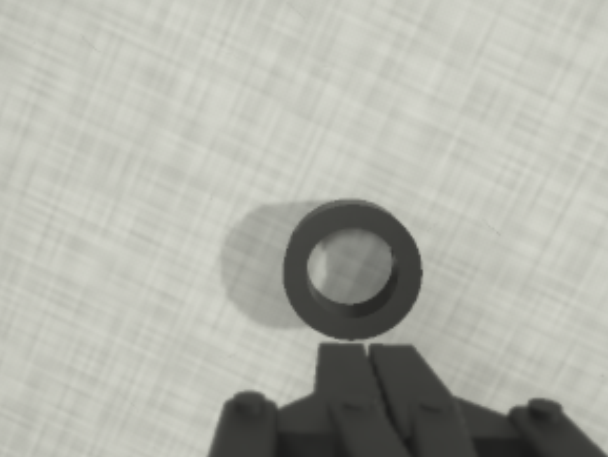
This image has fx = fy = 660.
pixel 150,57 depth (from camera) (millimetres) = 239
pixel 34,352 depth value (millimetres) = 256
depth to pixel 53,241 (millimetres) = 250
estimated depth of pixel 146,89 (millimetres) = 241
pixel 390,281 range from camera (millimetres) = 245
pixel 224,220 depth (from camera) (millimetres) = 247
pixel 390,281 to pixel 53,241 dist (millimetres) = 129
